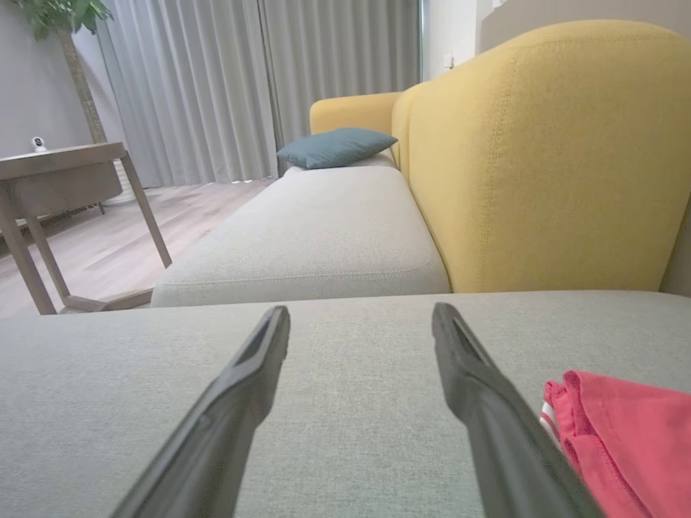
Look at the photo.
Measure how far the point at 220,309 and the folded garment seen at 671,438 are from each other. approximately 44.3 cm
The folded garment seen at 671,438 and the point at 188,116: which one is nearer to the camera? the folded garment seen at 671,438
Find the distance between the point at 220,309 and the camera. approximately 45.5 cm
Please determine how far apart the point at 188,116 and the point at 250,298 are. approximately 369.1 cm
